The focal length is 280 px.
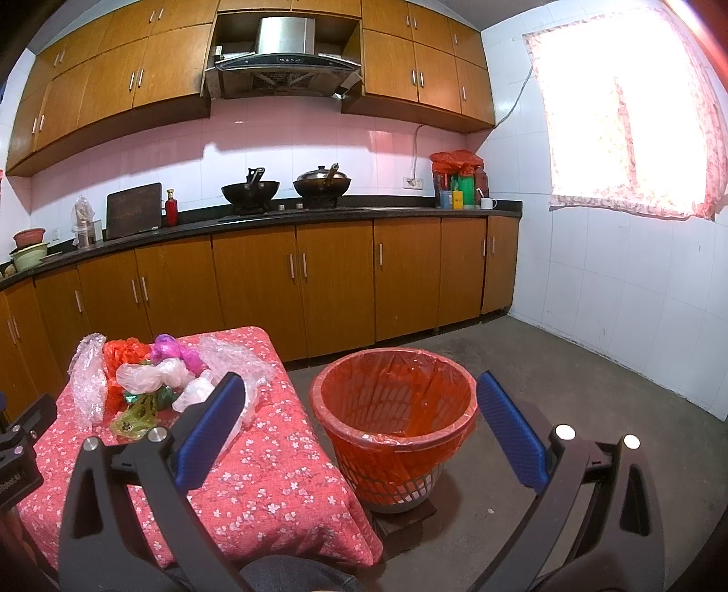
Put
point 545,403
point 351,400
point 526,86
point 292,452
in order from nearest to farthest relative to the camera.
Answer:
point 292,452 → point 351,400 → point 545,403 → point 526,86

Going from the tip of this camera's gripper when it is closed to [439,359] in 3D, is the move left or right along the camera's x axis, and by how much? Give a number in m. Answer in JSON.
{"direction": "right", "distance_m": 0.149}

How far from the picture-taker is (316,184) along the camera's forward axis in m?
1.346

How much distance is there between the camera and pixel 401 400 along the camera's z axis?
0.584 m

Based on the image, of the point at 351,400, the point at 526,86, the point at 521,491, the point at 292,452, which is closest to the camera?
the point at 292,452

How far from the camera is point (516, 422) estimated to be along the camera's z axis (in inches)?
3.12

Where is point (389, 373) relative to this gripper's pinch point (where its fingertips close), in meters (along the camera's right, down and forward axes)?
(0.055, 0.125, 0.449)

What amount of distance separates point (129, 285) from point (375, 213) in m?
1.207

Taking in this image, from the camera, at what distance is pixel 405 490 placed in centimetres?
39.6

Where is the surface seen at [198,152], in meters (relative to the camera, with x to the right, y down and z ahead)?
(-1.009, -0.886, 1.331)

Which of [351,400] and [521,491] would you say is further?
[521,491]

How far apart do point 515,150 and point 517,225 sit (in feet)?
1.844

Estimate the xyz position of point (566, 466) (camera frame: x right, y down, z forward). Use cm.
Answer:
(5.7, 4.8, 5.2)

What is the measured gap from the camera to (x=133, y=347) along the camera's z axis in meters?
0.436

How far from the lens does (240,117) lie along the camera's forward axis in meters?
1.369

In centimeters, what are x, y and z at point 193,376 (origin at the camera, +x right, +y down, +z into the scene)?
(-29.6, 13.9, 41.0)

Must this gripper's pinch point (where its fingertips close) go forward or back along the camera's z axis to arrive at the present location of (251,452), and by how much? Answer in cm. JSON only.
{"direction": "forward", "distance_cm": 16.9}

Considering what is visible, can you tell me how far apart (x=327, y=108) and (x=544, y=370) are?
2.075 meters

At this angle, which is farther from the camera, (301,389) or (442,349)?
(442,349)

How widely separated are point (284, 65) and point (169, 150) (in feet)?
2.862

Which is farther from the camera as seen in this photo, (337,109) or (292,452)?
(337,109)

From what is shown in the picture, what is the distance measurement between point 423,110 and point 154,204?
182.0 cm

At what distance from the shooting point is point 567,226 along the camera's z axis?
1368 mm

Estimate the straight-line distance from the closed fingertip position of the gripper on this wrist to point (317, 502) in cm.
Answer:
22.1

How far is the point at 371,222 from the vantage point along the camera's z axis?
1.312m

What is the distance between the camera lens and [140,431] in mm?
268

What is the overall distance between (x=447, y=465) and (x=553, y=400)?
0.626 metres
